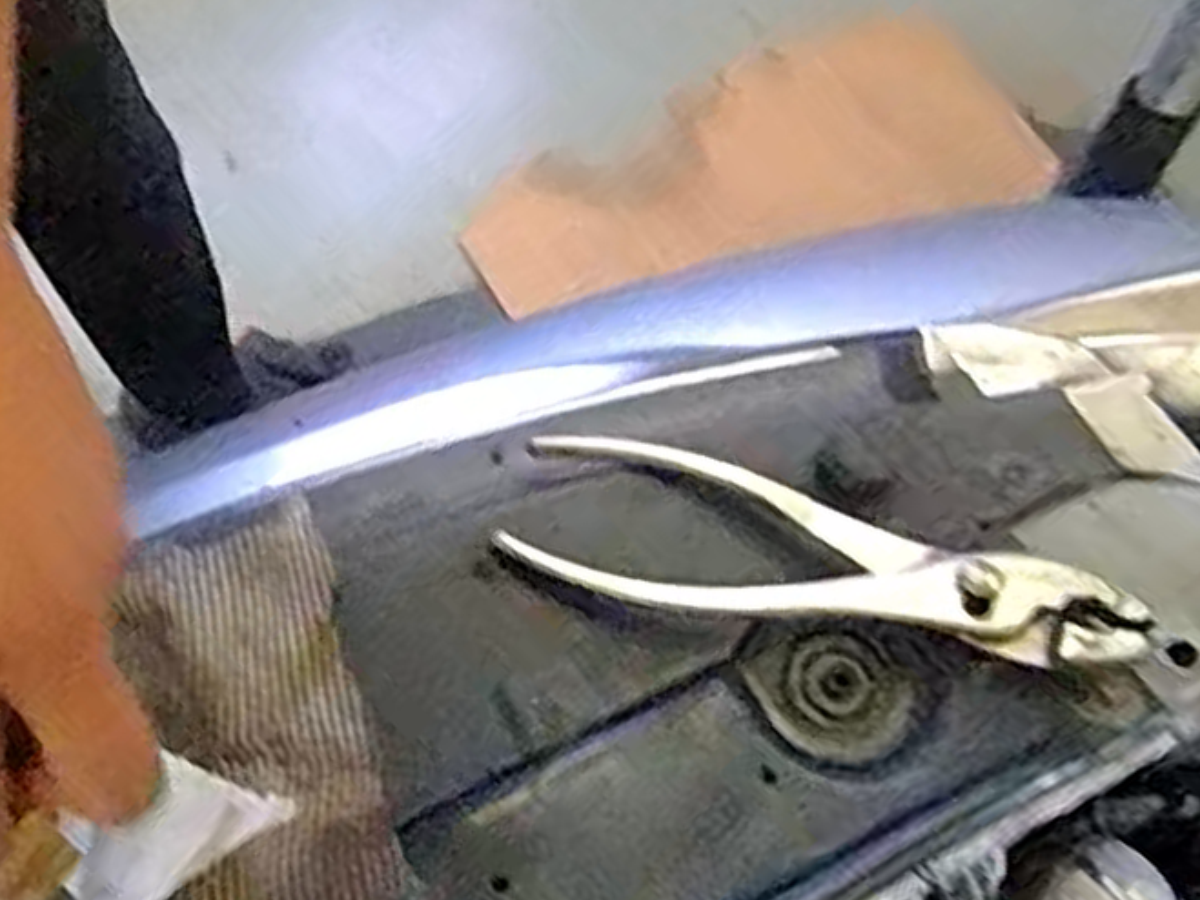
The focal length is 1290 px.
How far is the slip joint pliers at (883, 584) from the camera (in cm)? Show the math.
Edges: (495, 533), (1141, 660)
Actual size across the view ~ 21.1 cm
Apparent size = sqrt((1141 - 495)**2 + (660 - 533)**2) = 658 px
Depth = focal length * actual size / apparent size = 1290 * 21.1 / 658 = 41.4 cm
